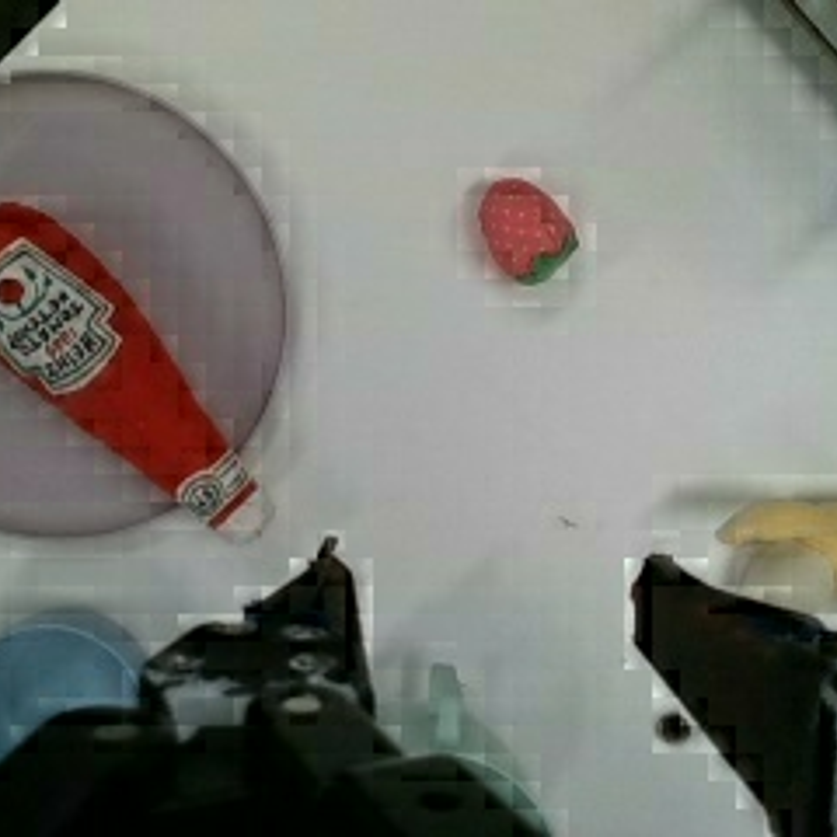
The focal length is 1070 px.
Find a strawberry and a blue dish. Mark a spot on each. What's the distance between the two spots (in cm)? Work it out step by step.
Strawberry: pixel (528, 228), depth ≈ 57.8 cm
Blue dish: pixel (33, 688), depth ≈ 54.9 cm
Gap in the image plane ≈ 35.2 cm
Depth gap = 57.8 - 54.9 = 2.9 cm
Total distance = sqrt(gap in the image plane^2 + depth gap^2) = sqrt(35.2^2 + 2.9^2) = 35.3 cm
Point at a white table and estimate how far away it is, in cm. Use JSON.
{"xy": [510, 420], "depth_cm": 59.4}
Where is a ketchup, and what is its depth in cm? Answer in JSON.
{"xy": [95, 374], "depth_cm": 52.6}
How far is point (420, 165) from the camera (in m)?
0.587
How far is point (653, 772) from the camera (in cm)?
58.5
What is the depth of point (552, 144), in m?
0.594
